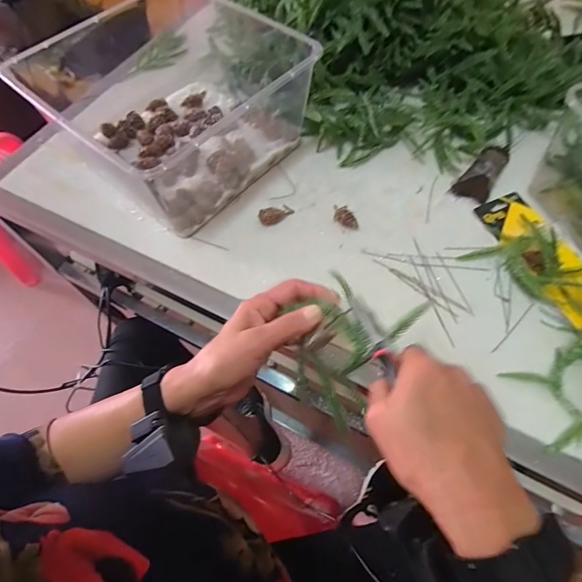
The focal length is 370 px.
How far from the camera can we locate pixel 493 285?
0.473 metres

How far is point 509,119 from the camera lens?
1.949 feet

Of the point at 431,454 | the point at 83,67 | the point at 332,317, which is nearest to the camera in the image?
the point at 431,454

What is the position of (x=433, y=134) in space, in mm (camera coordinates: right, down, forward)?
(225, -246, 588)

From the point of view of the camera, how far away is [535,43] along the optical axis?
0.578 meters

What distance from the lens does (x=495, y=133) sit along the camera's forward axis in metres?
0.595

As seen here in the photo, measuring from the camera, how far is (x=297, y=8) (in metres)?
0.567

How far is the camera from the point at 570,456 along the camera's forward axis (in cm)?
37.8

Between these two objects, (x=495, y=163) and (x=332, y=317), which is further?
(x=495, y=163)

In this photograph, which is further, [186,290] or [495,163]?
[495,163]

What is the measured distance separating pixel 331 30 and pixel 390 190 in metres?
0.275

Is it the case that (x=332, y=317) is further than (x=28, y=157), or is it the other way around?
(x=28, y=157)

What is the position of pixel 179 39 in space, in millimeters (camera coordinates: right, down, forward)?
(-217, -489, 725)

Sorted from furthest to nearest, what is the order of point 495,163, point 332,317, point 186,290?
point 495,163, point 186,290, point 332,317

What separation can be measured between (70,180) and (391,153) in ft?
1.617

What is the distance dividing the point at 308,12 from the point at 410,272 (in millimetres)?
416

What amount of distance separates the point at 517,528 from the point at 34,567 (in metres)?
0.265

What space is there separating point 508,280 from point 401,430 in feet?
1.100

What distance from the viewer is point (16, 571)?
8.12 inches

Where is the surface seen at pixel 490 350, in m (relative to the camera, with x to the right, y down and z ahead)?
(0.232, 0.070, 0.434)

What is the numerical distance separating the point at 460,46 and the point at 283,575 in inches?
30.49

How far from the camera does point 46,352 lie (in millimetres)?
1207

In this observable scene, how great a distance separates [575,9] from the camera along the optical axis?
0.747 metres
